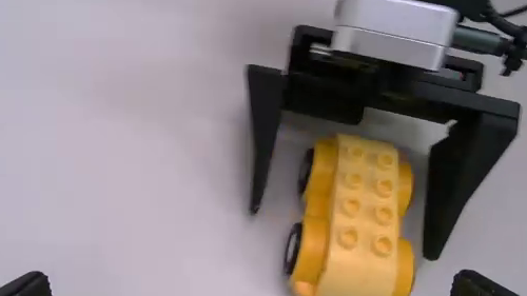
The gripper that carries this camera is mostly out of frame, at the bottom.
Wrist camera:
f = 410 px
* **measured fingertip distance to the studded yellow car:** 0.114 meters
